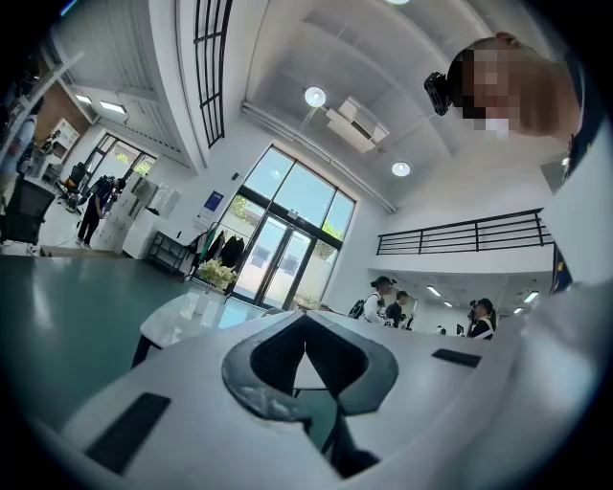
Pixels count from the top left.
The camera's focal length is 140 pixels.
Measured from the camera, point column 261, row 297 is 3.62 m away.
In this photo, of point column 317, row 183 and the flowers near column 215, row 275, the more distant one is point column 317, row 183.
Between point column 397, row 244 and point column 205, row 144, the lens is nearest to point column 205, row 144.
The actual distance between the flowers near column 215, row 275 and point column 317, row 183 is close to 4.59 m.
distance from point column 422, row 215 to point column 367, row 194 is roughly 2.07 m
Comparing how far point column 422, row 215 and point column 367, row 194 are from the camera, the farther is point column 367, row 194.
